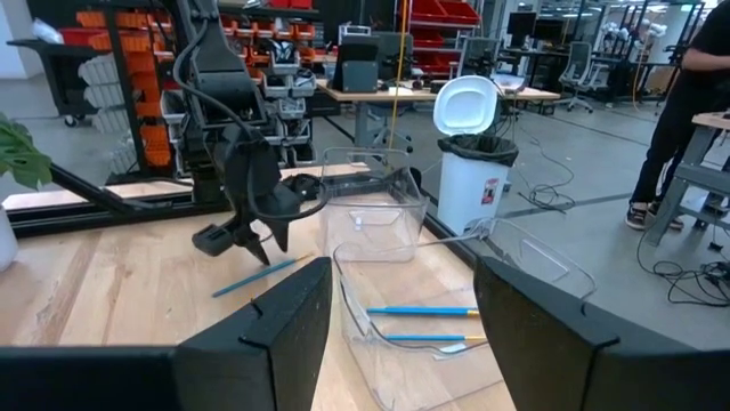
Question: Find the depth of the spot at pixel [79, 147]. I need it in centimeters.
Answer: 315.8 cm.

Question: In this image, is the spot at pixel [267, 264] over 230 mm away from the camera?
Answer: yes

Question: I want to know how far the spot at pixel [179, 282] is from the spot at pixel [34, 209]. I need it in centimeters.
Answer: They're about 35.2 cm apart.

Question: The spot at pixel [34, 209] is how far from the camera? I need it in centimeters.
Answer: I'd estimate 63.7 cm.

